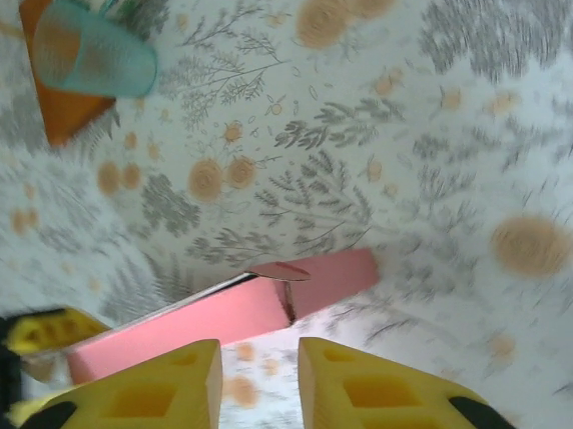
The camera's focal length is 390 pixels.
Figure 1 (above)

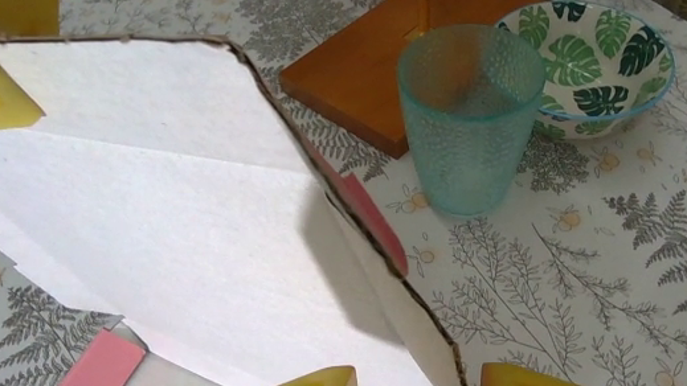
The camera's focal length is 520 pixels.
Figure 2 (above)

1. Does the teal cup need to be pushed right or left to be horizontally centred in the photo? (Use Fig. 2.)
left
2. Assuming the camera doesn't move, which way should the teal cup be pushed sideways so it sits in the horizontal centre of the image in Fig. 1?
right
